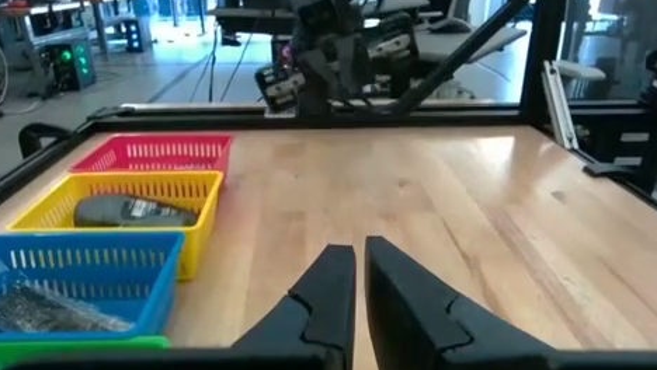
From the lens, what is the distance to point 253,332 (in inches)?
2.50

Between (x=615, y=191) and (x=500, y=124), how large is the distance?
10.18 inches

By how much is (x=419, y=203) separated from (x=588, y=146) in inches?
18.66

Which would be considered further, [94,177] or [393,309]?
[94,177]

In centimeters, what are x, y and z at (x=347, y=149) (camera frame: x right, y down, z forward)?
(2.6, -5.1, 65.0)

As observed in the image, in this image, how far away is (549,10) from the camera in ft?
2.325

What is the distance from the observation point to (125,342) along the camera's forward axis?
23.7 cm

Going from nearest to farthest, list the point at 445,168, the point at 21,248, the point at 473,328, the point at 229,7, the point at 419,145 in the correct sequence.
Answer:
the point at 473,328, the point at 21,248, the point at 445,168, the point at 419,145, the point at 229,7

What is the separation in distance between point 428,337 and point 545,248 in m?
0.400

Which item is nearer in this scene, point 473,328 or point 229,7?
point 473,328

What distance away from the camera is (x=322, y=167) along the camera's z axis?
1.942 feet

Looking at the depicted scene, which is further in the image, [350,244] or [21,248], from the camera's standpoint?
[350,244]

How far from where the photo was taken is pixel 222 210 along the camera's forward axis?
487mm

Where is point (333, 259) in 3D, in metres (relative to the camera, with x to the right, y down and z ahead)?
(0.001, 0.015, 0.091)

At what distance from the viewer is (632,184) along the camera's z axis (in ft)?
1.777

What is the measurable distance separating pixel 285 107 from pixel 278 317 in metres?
0.471

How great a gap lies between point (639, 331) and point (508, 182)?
249mm

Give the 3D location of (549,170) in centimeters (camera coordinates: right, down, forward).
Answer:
(27.7, -1.9, 57.9)

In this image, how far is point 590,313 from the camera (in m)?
0.341

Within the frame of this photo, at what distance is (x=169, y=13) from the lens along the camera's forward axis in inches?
161.51

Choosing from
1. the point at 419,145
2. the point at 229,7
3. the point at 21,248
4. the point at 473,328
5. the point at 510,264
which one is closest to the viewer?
the point at 473,328

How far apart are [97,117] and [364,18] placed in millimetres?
495

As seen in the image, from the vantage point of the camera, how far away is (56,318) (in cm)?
30.4
